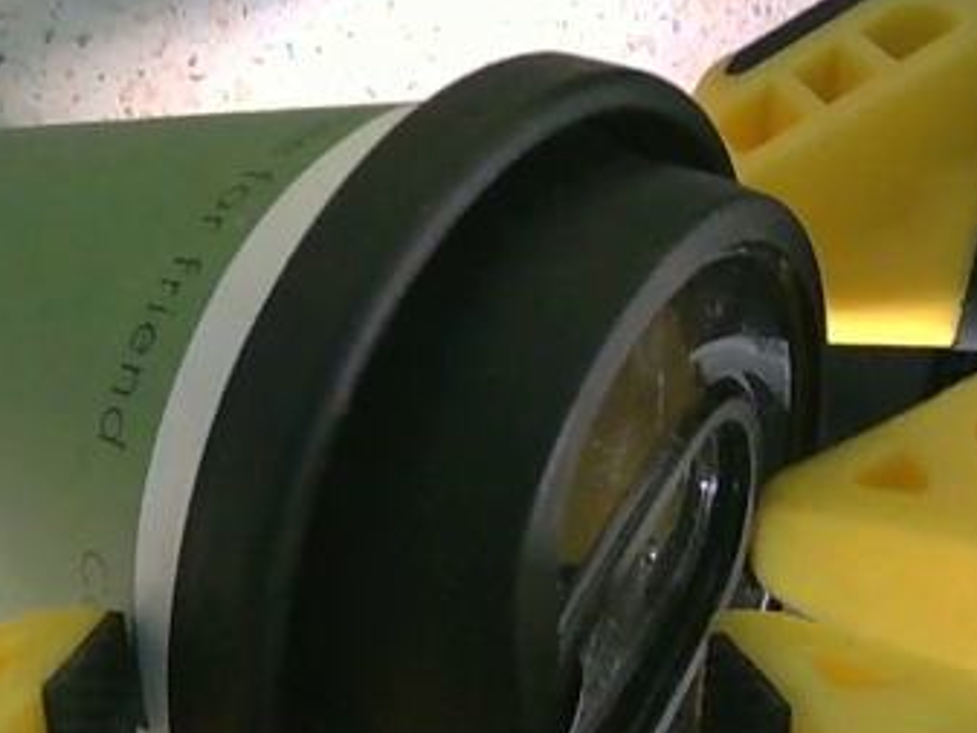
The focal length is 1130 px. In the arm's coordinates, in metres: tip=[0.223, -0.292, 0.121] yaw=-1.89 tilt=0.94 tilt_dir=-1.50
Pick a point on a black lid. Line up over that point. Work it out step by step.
Black lid: at (424, 514)
Where the gripper would land: (409, 664)
Offset right in the image: about -0.004 m
Offset up in the image: about 0.016 m
Image right, in the arm's axes = (cos(yaw), sin(yaw)) = (cos(-1.89), sin(-1.89)) = (-0.314, -0.949)
Image up, in the arm's axes = (-sin(yaw), cos(yaw)) = (0.949, -0.314)
Move = offset right * image right + offset up * image up = -0.004 * (-0.314, -0.949) + 0.016 * (0.949, -0.314) = (0.016, -0.001) m
Goal = tip + move = (0.223, -0.292) + (0.016, -0.001) = (0.239, -0.293) m
Length of the move = sqrt(0.016^2 + (-0.001)^2) = 0.016 m
Lined up already (within 0.02 m)? 0.016 < 0.02, so yes
